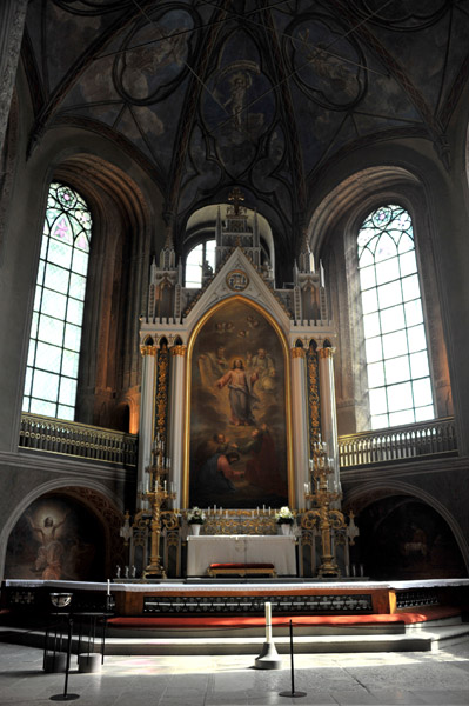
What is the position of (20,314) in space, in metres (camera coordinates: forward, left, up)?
(14.33, 5.06, 0.90)

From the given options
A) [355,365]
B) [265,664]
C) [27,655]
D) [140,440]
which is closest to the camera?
[265,664]

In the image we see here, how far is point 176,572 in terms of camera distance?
45.1ft

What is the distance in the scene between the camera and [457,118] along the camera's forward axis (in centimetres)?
1596

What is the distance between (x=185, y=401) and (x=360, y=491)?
498 cm

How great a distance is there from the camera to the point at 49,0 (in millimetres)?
14805

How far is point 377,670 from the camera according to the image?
6.59 m

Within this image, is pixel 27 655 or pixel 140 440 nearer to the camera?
pixel 27 655

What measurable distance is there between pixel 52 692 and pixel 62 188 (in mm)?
15579

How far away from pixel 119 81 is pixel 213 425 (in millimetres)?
10085

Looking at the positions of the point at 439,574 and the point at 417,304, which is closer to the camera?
the point at 439,574

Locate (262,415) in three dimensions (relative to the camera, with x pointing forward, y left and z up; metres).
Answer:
(15.70, -0.73, -1.63)

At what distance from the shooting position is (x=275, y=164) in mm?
19516

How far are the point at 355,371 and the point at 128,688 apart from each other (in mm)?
13078

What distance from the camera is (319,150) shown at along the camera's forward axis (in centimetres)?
1889

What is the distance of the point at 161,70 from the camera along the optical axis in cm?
1761

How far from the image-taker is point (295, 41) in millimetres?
17391

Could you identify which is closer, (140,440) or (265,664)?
(265,664)

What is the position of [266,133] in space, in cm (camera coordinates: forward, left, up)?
(1920, -101, 695)

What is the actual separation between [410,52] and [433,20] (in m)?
0.91

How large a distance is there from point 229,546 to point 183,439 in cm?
297

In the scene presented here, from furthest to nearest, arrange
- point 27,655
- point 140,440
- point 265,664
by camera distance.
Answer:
point 140,440
point 27,655
point 265,664

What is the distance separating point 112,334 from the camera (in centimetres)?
1823
